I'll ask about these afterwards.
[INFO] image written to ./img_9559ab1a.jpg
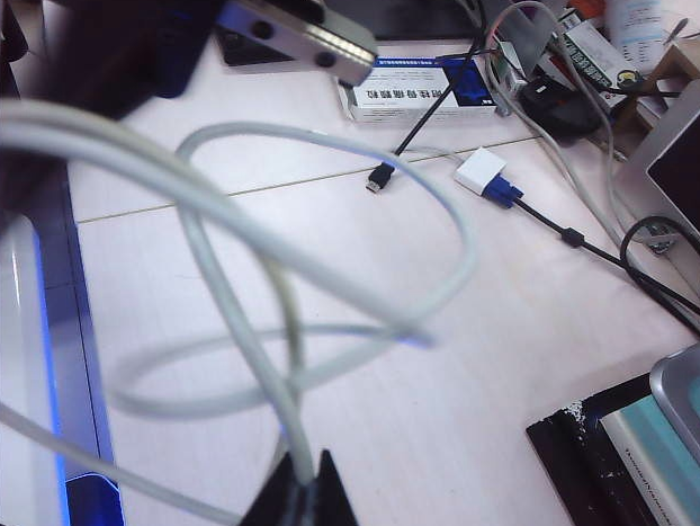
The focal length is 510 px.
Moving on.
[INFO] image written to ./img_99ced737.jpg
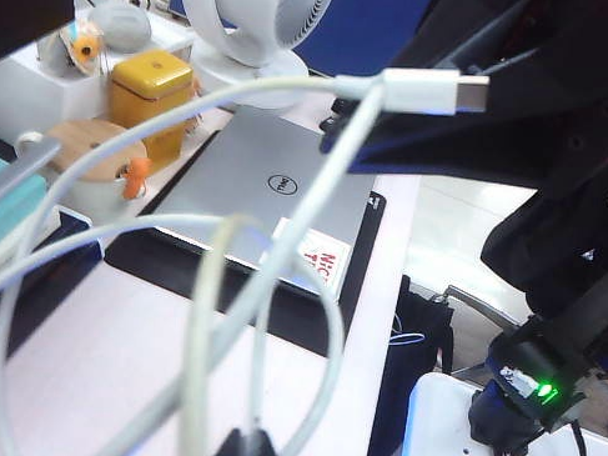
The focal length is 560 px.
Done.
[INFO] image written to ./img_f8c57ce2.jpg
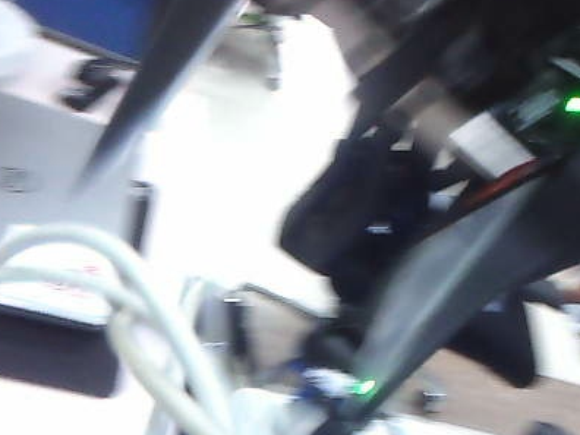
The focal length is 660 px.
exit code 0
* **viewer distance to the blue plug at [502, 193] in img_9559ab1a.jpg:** 58.8 cm
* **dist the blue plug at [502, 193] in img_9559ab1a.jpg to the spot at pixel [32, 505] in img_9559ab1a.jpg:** 52.2 cm
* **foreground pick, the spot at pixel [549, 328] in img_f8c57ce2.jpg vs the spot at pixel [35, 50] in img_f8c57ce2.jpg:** The spot at pixel [35, 50] in img_f8c57ce2.jpg
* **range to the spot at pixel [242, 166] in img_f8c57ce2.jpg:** 230.2 cm
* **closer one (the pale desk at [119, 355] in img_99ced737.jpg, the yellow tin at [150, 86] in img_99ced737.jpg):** The pale desk
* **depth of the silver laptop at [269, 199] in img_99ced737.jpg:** 70.5 cm
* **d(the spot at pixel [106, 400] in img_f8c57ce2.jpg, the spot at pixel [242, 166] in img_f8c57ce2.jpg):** 179.1 cm
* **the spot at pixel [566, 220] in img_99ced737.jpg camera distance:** 124.4 cm
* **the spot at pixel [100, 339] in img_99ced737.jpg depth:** 53.0 cm
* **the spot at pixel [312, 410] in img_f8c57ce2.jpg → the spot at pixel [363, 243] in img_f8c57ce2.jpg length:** 82.5 cm
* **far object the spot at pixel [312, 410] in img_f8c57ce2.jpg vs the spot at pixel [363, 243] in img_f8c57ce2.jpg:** The spot at pixel [363, 243] in img_f8c57ce2.jpg
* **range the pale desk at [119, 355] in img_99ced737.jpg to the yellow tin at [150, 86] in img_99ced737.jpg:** 28.9 cm
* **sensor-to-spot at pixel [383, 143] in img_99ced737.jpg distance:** 14.1 cm
